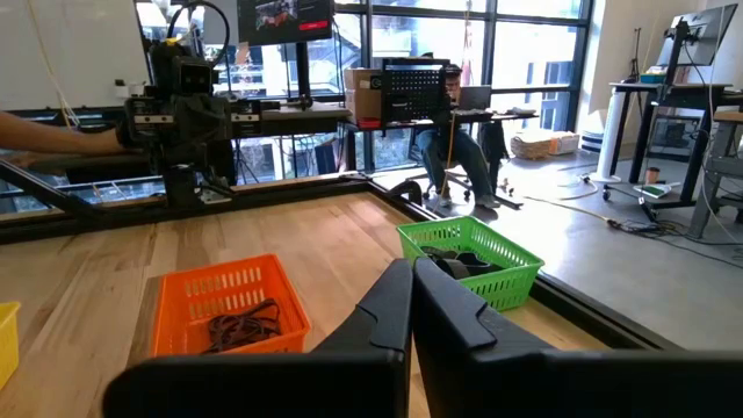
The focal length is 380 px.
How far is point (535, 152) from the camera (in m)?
4.694
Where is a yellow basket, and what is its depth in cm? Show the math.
Location: (8, 308)
Edges: (9, 303), (9, 376)
Size in pixels = 376 - 303 = 73 px
Real size ≈ 6.1 cm
Distance = focal length × real size / size in pixels = 380 × 6.1 / 73 = 31.8 cm
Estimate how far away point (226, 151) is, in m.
0.929
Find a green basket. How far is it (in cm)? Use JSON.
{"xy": [460, 233], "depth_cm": 51.3}
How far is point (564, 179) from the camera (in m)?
3.903
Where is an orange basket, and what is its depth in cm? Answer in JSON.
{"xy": [221, 289], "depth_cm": 39.5}
